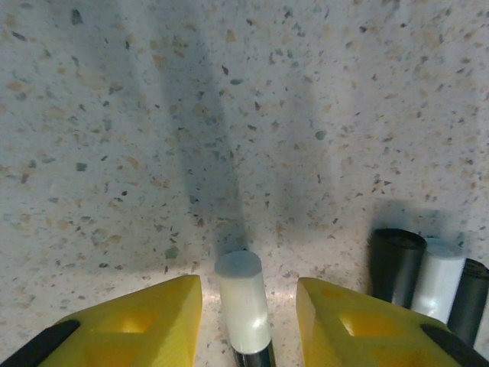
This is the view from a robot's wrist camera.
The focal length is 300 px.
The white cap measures 0.014 m across.
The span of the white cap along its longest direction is 0.034 m.
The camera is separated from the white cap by 0.091 m.
